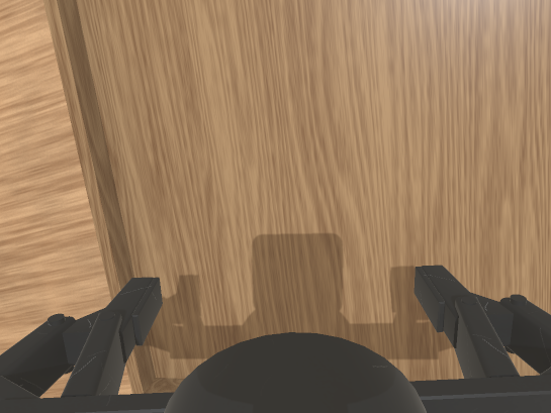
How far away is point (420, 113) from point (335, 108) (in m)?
0.037

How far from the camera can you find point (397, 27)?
0.184 meters

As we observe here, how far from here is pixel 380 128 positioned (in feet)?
0.648

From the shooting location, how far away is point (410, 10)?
0.595ft

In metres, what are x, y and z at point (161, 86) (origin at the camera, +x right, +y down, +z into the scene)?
(-0.055, -0.059, 0.218)

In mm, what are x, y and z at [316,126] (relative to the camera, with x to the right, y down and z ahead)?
(19, -37, 205)

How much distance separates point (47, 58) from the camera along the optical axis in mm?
233

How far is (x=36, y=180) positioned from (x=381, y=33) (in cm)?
20.0

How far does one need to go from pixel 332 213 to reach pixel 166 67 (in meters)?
0.106

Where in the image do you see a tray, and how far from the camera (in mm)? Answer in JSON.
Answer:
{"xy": [344, 141], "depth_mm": 203}

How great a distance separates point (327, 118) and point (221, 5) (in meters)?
0.069

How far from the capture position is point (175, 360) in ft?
0.861

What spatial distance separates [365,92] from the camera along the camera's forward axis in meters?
0.195

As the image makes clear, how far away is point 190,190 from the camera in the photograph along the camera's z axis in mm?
230

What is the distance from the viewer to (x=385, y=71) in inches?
7.49
